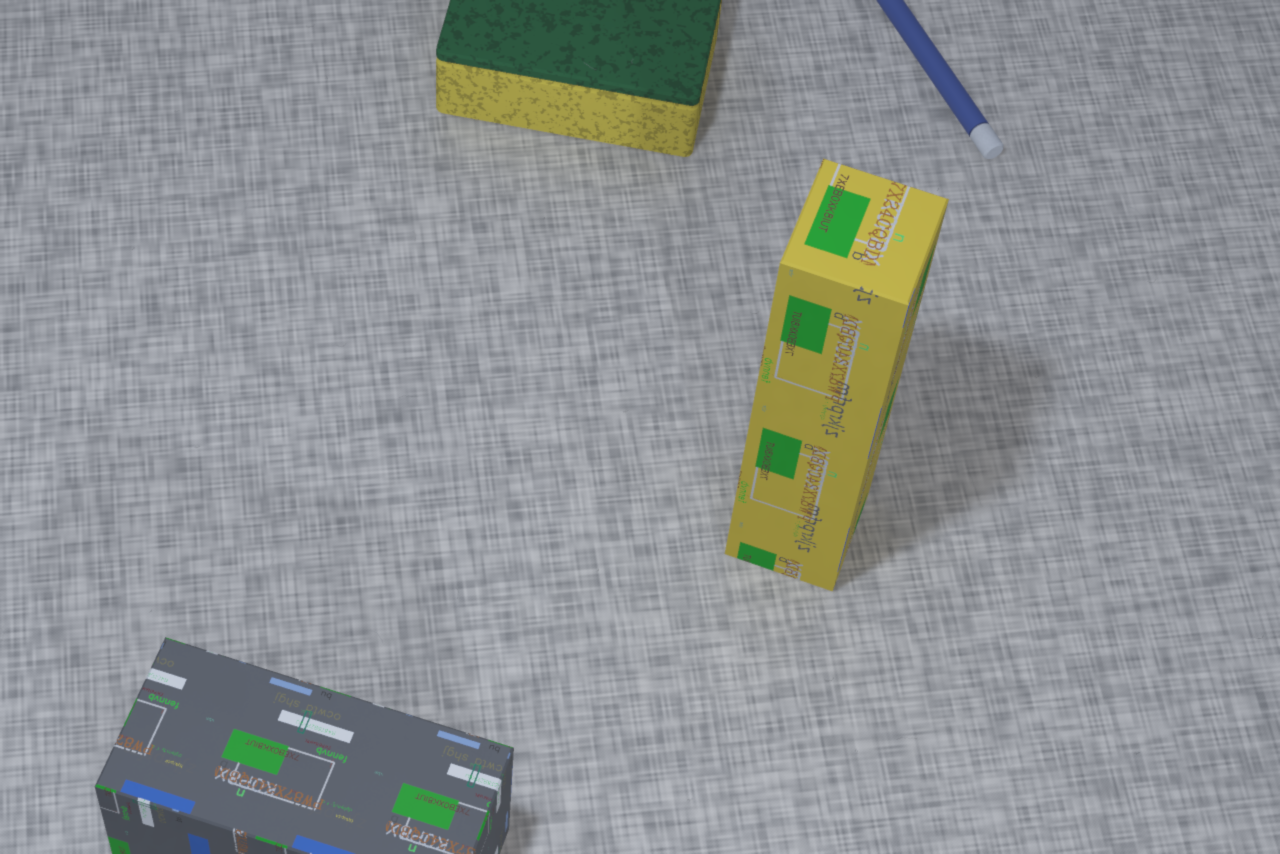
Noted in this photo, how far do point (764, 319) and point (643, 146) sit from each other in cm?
9.8

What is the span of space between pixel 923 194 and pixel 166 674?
30.3 centimetres

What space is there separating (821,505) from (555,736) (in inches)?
5.11

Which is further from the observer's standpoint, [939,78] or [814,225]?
[939,78]

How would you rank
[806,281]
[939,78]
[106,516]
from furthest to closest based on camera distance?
[939,78]
[106,516]
[806,281]

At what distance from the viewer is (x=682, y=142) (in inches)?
43.13

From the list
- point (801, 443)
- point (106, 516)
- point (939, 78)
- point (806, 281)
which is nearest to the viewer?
point (806, 281)

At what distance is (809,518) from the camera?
0.959 metres

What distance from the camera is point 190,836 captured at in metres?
0.869

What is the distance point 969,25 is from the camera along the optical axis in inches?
45.56

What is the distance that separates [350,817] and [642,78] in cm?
36.3

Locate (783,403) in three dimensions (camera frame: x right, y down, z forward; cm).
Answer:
(5.0, -0.8, 90.5)

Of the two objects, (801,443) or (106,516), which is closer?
(801,443)

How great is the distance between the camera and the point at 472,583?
988 mm

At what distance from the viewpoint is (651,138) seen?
109.7cm

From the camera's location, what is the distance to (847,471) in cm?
92.5

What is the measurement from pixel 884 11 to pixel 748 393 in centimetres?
21.4

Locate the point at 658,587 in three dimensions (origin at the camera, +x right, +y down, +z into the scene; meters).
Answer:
(0.007, 0.061, 0.992)

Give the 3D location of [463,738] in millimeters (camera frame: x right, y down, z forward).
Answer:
(-60, 105, 876)

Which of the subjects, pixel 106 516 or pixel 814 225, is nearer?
pixel 814 225

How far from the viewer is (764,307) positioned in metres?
1.066

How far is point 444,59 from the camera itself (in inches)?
42.43

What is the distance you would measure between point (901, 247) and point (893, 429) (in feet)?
0.660
